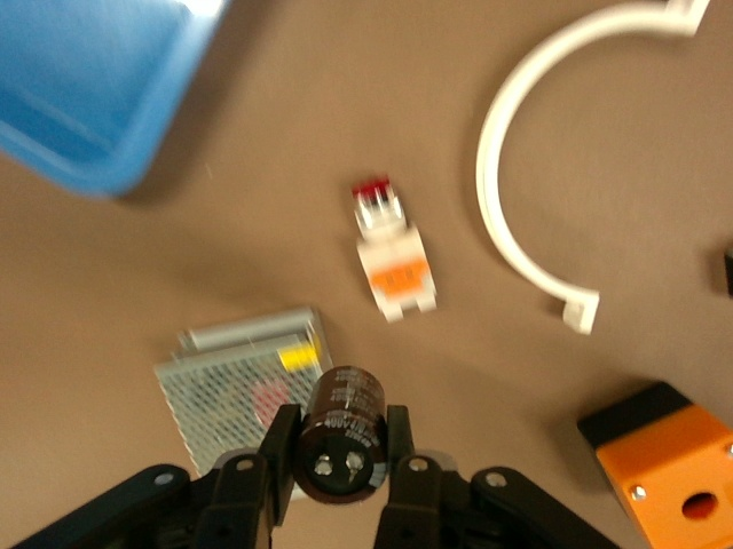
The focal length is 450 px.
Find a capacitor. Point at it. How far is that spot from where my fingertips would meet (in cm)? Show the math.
Where the fingertips would meet: at (342, 447), depth ≈ 16.4 cm
Capacitor: at (340, 429), depth ≈ 13.5 cm
Forward = object depth - fingertip depth = 13.5 - 16.4 = -2.9 cm
Right of the fingertips ≈ 0.1 cm
Down from the fingertips ≈ -1.6 cm
Distance = √(forward² + right² + down²) = √((-2.9)² + 0.1² + (-1.6)²) = 3.3 cm
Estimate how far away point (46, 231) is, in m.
0.280
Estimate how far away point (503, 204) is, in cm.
27.5
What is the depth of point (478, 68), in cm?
25.3
